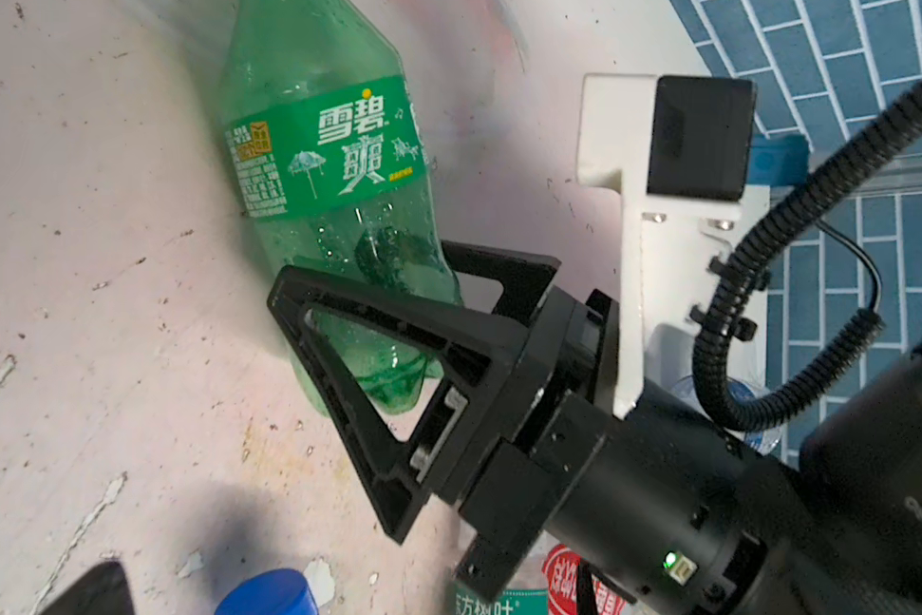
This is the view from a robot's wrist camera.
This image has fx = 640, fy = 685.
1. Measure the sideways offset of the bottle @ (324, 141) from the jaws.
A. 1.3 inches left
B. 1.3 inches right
A
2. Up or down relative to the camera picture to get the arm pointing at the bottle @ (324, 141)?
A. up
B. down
A
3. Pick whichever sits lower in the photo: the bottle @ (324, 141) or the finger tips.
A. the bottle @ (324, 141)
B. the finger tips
B
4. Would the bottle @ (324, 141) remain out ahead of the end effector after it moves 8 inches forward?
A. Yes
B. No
B
